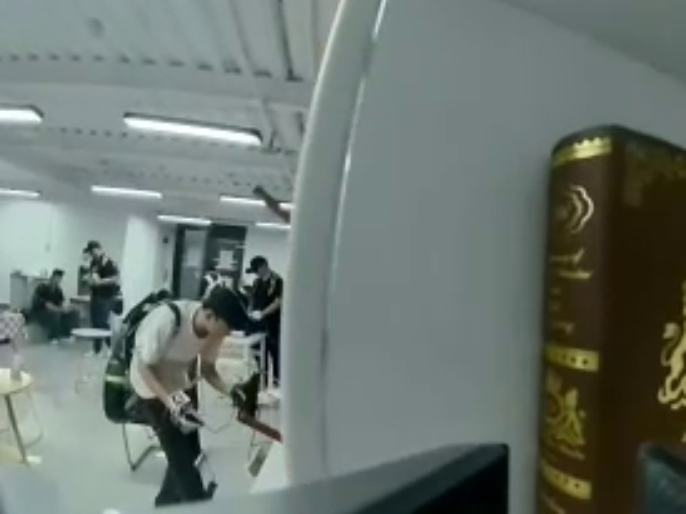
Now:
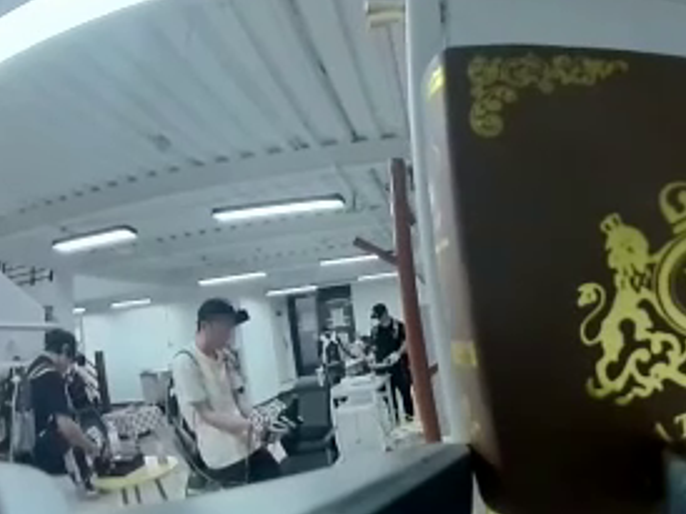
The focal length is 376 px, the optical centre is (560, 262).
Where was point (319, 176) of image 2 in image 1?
[242, 106]
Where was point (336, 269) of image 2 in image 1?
[235, 208]
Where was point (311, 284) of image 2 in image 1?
[206, 217]
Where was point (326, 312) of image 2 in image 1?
[215, 251]
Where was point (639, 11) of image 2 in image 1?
[578, 51]
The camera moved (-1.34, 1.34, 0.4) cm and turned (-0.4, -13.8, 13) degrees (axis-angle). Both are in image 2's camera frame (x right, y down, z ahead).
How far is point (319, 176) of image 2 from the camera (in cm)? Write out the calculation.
Match in image 1: (242, 106)
Lens distortion: too large to triangulate
Depth by eye ≈ 288.9 cm
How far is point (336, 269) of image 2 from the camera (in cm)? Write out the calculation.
Match in image 1: (235, 208)
Lens distortion: too large to triangulate
Depth by eye ≈ 353.5 cm
